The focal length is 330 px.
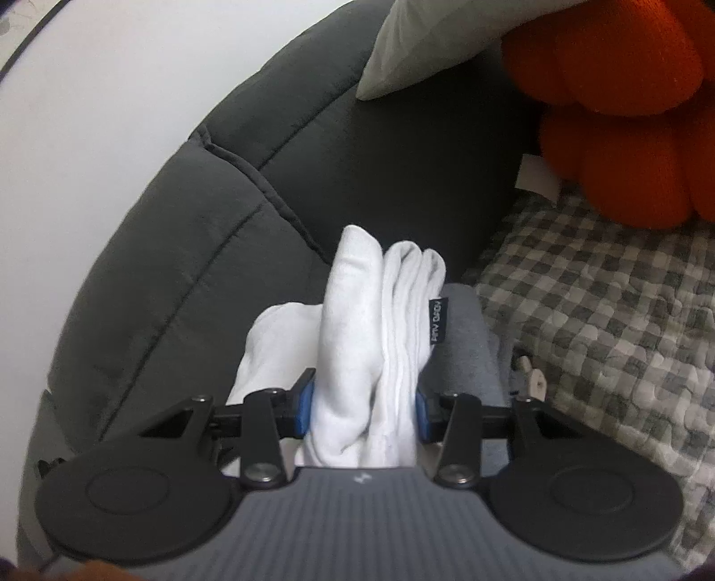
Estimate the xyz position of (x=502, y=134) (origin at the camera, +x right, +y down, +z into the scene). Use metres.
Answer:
(0.188, -0.216, 0.375)

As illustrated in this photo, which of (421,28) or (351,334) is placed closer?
(351,334)

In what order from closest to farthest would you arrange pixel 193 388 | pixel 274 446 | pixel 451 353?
1. pixel 274 446
2. pixel 451 353
3. pixel 193 388

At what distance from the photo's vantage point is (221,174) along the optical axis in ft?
1.30

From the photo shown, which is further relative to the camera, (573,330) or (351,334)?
(573,330)

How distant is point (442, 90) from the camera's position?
0.37 meters

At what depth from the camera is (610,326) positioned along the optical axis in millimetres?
220

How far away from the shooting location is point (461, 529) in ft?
0.14

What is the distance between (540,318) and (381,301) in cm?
20.6

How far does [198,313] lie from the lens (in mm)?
366

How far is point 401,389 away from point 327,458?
38mm

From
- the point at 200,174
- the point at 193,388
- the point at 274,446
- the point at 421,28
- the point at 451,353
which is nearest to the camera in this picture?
the point at 274,446

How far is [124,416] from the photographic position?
0.37 metres

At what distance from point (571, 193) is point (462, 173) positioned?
0.470 ft

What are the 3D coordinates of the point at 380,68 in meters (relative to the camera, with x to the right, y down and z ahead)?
(0.024, -0.269, 0.325)

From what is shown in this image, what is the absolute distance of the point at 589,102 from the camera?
0.20 m

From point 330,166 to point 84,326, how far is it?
1.439ft

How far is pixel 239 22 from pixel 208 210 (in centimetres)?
48.8

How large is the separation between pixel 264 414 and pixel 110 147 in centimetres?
69.7

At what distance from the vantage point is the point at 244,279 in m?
0.37

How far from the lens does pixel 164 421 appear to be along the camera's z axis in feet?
0.23

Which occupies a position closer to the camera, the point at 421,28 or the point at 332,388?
the point at 332,388

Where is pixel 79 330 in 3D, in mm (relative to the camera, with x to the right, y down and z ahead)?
(-436, 52, 381)
